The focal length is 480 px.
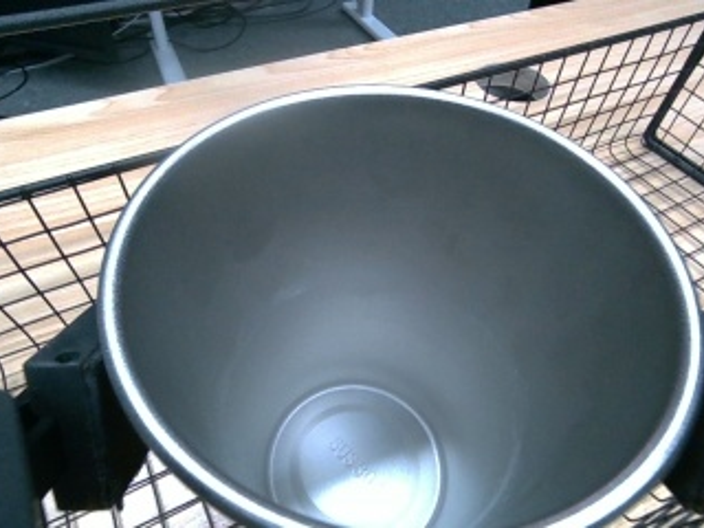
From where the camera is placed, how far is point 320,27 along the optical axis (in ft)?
5.664

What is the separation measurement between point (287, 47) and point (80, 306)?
162.2cm

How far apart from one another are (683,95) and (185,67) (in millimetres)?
1498

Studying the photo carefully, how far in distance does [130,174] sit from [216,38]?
5.312 feet

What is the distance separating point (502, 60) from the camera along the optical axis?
341 millimetres

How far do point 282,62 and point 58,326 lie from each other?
227mm

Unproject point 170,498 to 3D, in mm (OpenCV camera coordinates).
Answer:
(-58, 75, 149)

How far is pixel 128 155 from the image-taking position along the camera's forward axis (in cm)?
25.5

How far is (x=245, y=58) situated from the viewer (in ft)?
5.120

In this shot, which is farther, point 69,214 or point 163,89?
point 163,89

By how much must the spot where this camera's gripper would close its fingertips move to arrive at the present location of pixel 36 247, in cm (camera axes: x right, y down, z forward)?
(-15.2, -1.4, 10.0)

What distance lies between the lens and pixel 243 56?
5.141ft

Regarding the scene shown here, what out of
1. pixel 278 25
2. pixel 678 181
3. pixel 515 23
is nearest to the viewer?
pixel 678 181

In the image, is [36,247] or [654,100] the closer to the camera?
[36,247]

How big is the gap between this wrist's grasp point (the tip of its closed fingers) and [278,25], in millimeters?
1859

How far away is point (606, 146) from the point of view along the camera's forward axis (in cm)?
28.3

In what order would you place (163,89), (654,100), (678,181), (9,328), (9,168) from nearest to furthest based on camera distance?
(9,328) < (9,168) < (678,181) < (163,89) < (654,100)

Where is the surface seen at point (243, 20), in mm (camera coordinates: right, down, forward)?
(-403, -898, 1729)

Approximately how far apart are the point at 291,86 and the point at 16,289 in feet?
0.646

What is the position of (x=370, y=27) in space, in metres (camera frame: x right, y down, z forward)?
(0.064, -0.832, 1.671)

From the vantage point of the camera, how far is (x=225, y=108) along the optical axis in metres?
0.286

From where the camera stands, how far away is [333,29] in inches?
67.87

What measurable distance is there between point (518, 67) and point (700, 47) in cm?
12.3

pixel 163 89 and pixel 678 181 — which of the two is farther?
pixel 163 89

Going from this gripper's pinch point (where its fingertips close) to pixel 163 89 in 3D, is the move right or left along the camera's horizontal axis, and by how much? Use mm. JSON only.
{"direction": "left", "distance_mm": 125}

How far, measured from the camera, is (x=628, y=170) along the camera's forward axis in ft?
0.888
